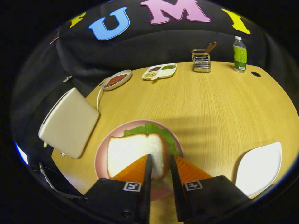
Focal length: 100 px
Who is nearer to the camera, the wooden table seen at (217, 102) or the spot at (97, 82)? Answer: Looks like the wooden table seen at (217, 102).
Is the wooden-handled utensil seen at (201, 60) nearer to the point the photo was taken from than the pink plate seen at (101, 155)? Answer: No
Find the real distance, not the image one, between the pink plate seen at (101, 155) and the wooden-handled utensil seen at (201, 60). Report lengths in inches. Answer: The distance is about 19.1 in.
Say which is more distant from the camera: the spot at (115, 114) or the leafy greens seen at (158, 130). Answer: The farther one is the spot at (115, 114).
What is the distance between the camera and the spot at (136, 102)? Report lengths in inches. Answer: 13.3 in from the camera.
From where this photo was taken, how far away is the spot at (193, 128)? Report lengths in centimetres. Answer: I'd say 19.6 cm.
